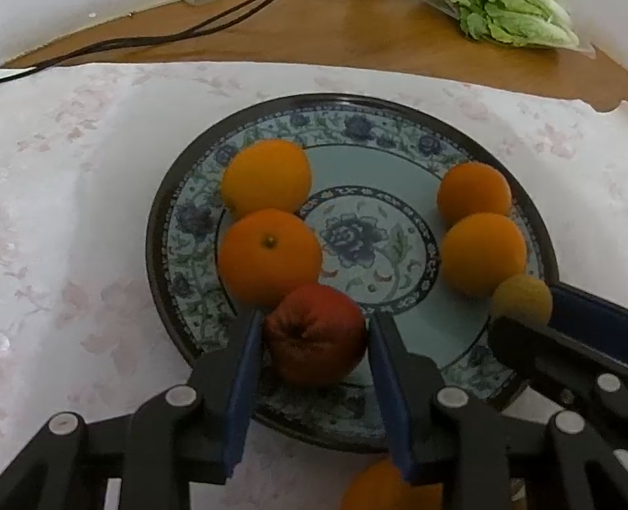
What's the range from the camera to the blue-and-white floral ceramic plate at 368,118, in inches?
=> 8.1
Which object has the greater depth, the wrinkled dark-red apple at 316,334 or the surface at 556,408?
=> surface at 556,408
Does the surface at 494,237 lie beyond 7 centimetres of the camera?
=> yes
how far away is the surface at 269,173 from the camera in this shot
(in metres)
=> 0.147
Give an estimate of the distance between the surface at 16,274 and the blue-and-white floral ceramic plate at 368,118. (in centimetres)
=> 19.3
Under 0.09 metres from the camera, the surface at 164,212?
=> no
